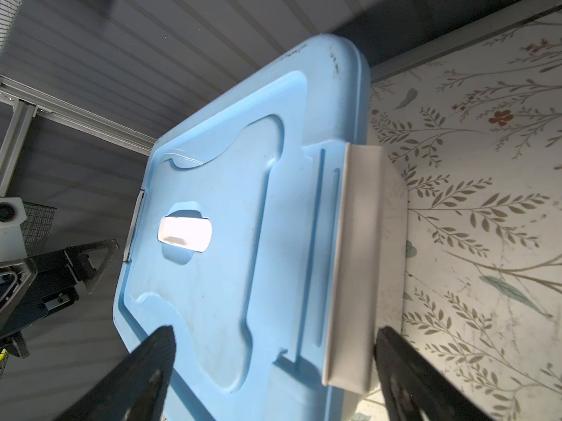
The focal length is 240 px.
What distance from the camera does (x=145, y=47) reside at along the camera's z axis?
1.235 ft

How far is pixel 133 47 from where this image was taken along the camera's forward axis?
38.0cm

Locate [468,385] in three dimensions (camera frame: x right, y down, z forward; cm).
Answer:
(15.0, 13.1, 19.7)

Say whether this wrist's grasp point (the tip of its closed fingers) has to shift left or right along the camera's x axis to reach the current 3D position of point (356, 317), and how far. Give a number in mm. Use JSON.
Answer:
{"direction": "right", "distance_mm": 33}

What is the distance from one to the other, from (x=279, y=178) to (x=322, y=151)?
3.1 centimetres

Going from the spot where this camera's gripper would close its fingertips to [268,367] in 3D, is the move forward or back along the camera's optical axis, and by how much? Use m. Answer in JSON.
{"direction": "forward", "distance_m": 0.019}

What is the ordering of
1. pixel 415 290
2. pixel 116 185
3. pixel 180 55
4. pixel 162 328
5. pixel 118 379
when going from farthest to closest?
1. pixel 116 185
2. pixel 180 55
3. pixel 415 290
4. pixel 162 328
5. pixel 118 379

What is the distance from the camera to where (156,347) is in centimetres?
8.0

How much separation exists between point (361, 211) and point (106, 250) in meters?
0.332

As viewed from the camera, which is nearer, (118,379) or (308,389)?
(118,379)

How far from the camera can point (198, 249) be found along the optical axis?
18.5 centimetres

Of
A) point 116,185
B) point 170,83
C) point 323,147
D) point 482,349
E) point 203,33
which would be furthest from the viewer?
point 116,185

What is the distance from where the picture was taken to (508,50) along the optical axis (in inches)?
8.70

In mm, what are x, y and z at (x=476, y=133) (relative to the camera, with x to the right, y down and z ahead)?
(184, -68, 226)

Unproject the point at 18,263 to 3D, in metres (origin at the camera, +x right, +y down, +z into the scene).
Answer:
(-0.234, 0.044, 0.204)

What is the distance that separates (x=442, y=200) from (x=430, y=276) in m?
0.069

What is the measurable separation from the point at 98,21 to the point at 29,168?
1.534 ft

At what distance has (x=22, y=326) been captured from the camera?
0.239 m

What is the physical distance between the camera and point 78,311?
65.1 cm

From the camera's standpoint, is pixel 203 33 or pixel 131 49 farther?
pixel 131 49

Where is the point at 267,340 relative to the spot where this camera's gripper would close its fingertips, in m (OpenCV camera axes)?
(-0.003, 0.012, 0.023)

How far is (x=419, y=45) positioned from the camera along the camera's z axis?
300 millimetres

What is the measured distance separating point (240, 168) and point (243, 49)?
0.278 metres

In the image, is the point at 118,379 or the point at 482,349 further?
the point at 482,349

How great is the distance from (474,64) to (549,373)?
251 millimetres

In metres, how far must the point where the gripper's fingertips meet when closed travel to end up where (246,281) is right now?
0.046

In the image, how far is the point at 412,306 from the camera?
9.18 inches
